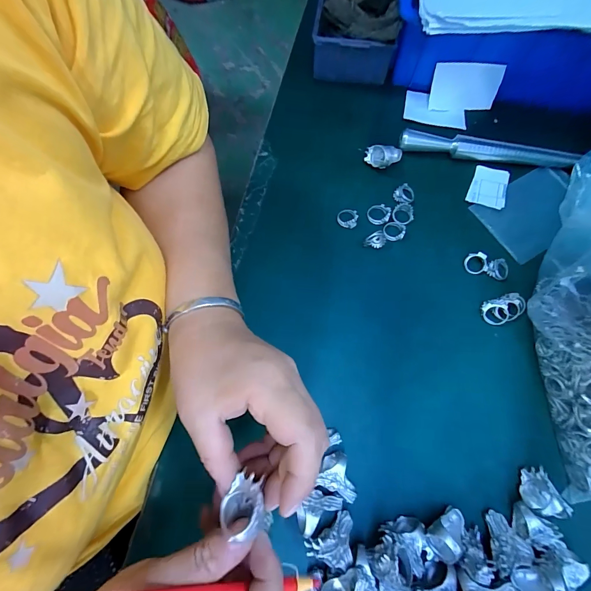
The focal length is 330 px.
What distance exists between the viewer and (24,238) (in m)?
0.128

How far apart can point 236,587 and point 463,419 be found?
0.216m

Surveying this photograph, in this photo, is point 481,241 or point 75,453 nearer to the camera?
point 75,453

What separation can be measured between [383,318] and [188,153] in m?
0.219

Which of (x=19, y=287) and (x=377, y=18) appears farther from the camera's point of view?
(x=377, y=18)

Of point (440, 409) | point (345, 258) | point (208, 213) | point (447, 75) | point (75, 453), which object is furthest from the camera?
point (447, 75)

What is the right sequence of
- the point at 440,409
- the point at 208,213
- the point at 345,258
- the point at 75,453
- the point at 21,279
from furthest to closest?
the point at 345,258, the point at 440,409, the point at 208,213, the point at 75,453, the point at 21,279

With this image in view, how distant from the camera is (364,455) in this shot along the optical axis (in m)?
0.273

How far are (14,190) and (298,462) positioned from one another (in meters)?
0.163

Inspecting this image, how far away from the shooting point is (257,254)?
0.334 m

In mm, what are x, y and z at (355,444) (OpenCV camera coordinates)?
(51, 127, 276)

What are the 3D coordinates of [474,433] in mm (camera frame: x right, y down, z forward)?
(154, 119, 281)

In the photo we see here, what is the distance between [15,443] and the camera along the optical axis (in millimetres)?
151

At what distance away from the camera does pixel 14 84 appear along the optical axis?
118mm

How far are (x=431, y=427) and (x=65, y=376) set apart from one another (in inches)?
10.69

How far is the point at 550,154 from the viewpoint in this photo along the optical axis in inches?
13.67

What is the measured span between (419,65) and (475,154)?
121 millimetres

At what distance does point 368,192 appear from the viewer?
0.353 meters

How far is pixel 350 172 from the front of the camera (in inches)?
14.36

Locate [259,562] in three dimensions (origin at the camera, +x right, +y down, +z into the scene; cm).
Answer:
(-1.9, 14.2, 17.3)

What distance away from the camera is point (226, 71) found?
1.521 meters

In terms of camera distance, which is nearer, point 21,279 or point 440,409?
point 21,279
